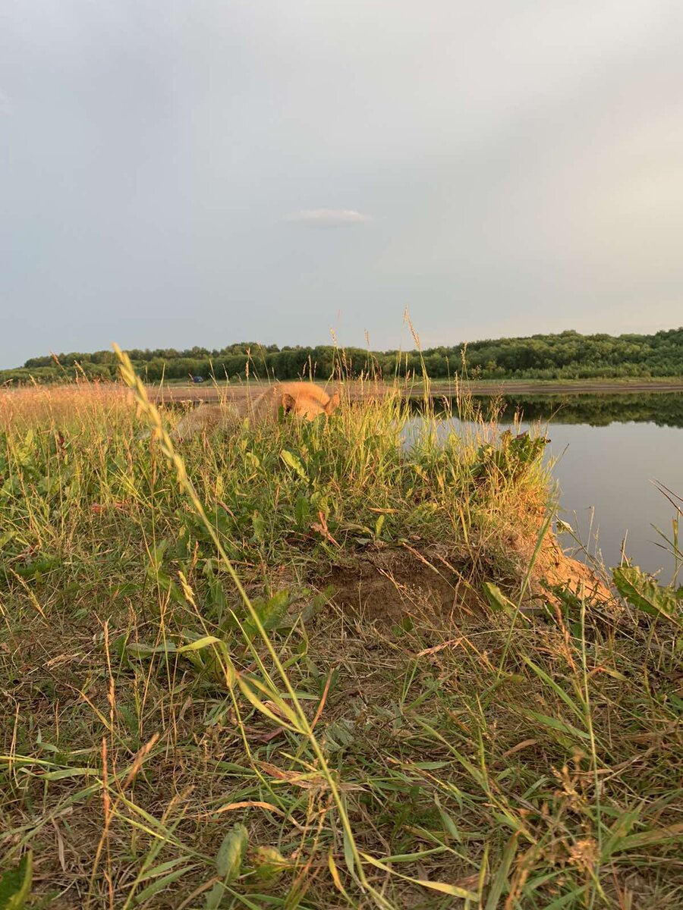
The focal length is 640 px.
Operator: From this vantage point, how far off is the ginger dog?
Robot: 2.45 m
